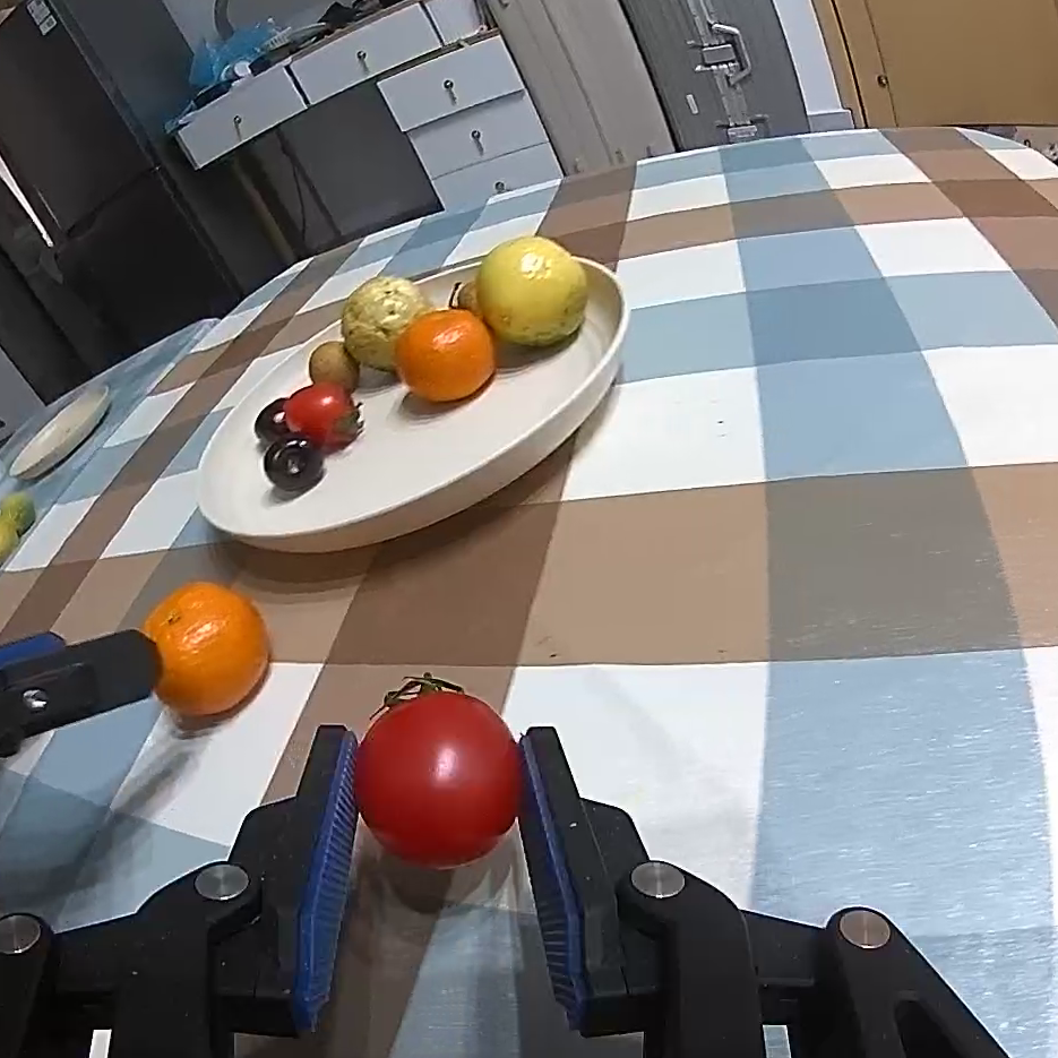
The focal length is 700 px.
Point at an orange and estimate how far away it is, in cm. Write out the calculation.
Position in the image: (209, 634)
Edges: (194, 583), (222, 711)
Size in pixels = √((222 - 194)² + (711 - 583)²) = 131 px
Actual size ≈ 4.8 cm
Depth = focal length · actual size / size in pixels = 700 · 4.8 / 131 = 25.6 cm
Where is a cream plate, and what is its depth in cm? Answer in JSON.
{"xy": [77, 419], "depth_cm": 106.9}
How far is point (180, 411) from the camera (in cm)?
53.9
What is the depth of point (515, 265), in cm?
30.1
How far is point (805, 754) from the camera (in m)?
0.15
